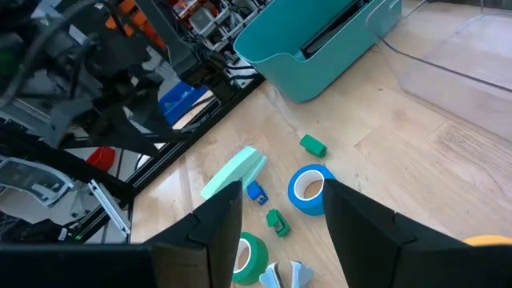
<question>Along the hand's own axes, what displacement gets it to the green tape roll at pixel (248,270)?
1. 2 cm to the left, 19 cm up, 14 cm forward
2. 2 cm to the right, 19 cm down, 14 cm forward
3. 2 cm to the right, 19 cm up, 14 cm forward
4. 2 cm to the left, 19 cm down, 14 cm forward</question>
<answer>4</answer>
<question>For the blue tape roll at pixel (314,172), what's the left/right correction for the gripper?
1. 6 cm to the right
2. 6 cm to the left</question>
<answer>1</answer>
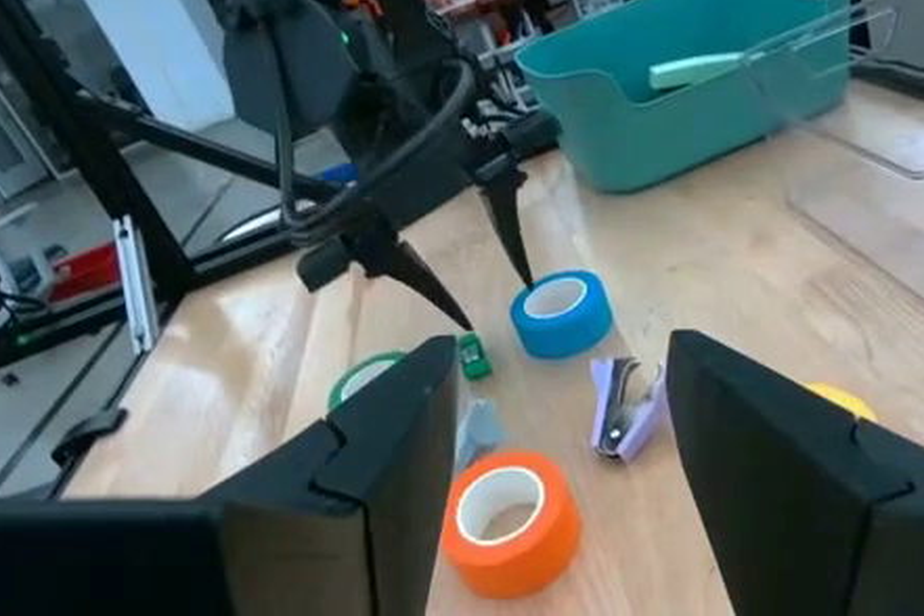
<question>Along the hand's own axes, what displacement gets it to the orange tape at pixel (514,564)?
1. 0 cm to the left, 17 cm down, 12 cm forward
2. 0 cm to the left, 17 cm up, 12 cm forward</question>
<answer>1</answer>
